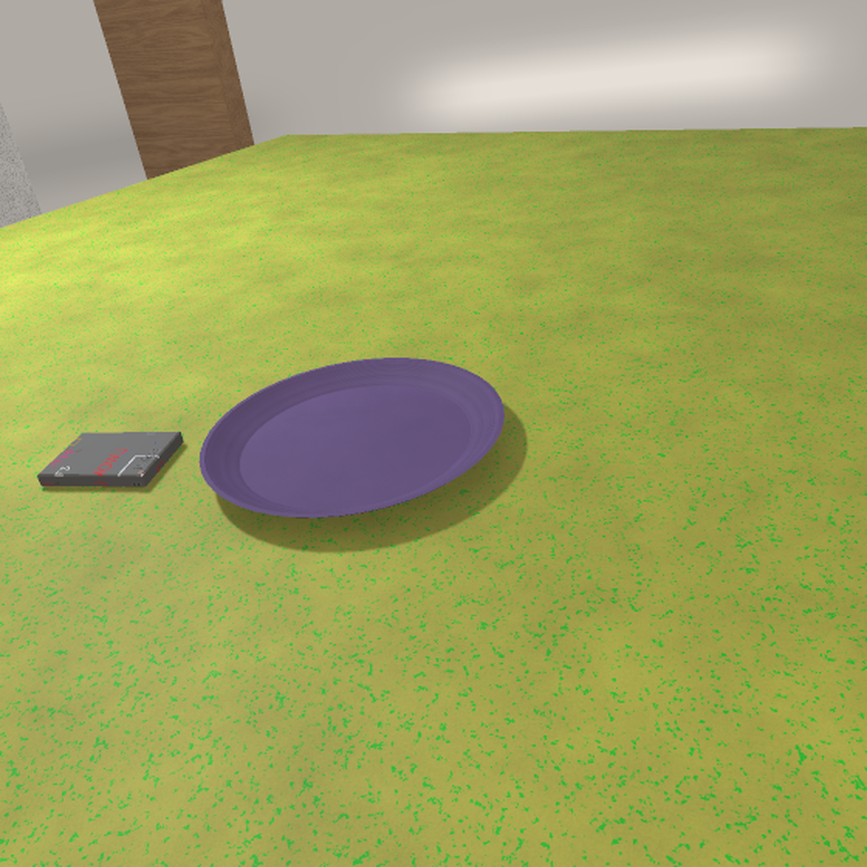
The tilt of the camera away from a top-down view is 59°.
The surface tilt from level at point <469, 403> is 28°.
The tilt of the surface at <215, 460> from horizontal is 32°.
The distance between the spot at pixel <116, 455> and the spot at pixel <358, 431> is 13 centimeters.
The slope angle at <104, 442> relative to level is 0°.
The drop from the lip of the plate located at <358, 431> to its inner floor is 1 centimeter.
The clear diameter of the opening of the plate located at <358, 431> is 15 centimeters.
